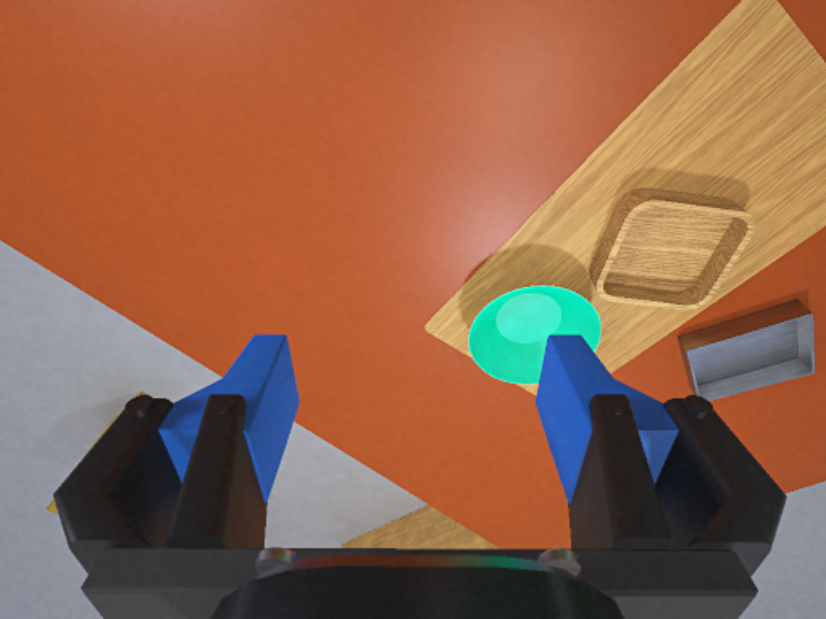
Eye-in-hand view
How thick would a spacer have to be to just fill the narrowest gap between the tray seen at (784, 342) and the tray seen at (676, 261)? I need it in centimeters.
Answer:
6
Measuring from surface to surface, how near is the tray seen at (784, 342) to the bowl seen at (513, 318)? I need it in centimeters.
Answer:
10
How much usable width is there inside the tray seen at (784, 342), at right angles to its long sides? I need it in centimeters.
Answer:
8
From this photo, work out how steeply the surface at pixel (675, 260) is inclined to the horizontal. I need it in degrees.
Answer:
0
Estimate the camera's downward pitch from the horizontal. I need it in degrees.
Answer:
53
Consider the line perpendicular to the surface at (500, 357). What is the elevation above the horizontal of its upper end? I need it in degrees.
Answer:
43
